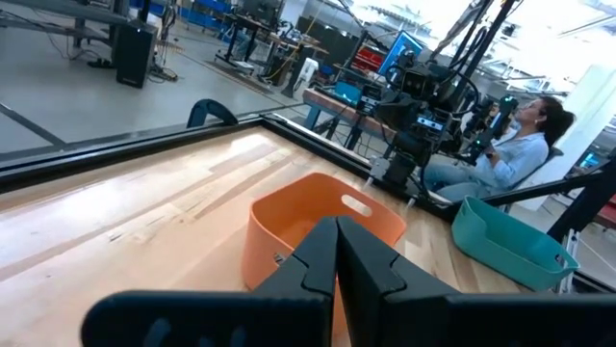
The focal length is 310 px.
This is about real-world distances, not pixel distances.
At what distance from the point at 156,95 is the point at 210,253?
337.0 cm

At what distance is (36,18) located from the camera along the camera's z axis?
2948 millimetres

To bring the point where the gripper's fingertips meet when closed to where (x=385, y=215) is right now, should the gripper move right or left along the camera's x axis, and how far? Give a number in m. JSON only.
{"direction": "right", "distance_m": 0.092}

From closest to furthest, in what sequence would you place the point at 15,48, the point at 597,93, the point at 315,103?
the point at 315,103 → the point at 15,48 → the point at 597,93

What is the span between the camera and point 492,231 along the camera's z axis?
0.670m

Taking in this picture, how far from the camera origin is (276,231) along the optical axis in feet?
1.277

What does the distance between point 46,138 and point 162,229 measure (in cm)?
213.2

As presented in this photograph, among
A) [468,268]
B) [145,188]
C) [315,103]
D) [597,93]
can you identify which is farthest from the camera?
[597,93]

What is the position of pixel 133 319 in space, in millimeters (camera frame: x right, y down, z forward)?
(-19, 16, 34)

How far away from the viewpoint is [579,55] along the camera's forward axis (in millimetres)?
3959

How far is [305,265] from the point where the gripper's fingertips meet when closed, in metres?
0.042

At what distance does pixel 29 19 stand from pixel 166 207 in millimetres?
3777

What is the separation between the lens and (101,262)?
0.875 feet

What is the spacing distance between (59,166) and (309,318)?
1.339 ft

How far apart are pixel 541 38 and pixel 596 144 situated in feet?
5.285

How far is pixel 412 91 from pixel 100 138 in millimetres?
2241

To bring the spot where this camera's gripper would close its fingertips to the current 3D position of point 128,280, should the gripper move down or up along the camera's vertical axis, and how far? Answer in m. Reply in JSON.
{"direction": "down", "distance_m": 0.069}

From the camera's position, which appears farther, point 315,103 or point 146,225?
point 315,103

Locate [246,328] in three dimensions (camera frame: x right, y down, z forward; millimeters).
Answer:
(-7, 17, 35)

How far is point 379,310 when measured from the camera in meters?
0.061

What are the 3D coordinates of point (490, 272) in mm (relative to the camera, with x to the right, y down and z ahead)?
(330, 176, 566)

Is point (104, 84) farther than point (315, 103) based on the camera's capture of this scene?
Yes

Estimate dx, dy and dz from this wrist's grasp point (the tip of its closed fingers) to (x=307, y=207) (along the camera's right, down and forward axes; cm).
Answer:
(-1.4, 2.6, 33.2)

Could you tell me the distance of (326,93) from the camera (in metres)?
1.836

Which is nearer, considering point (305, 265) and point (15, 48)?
point (305, 265)

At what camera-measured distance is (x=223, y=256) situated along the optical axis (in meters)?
0.334

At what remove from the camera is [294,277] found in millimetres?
63
